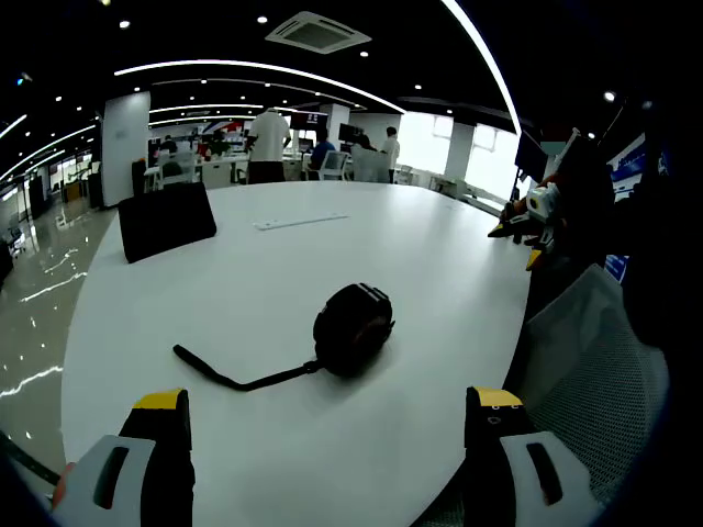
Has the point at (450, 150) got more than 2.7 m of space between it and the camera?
Yes
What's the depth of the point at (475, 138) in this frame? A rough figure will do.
4.3 m
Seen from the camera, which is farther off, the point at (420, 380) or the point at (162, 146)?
The point at (162, 146)
